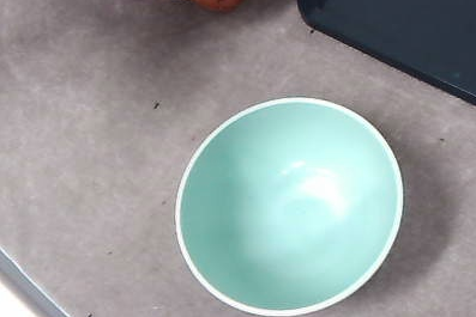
What would you say the width of the teal bowl at pixel [289, 203] is (meters)?
0.122
Camera distance of the teal bowl at pixel [289, 203] (meters)?
0.337
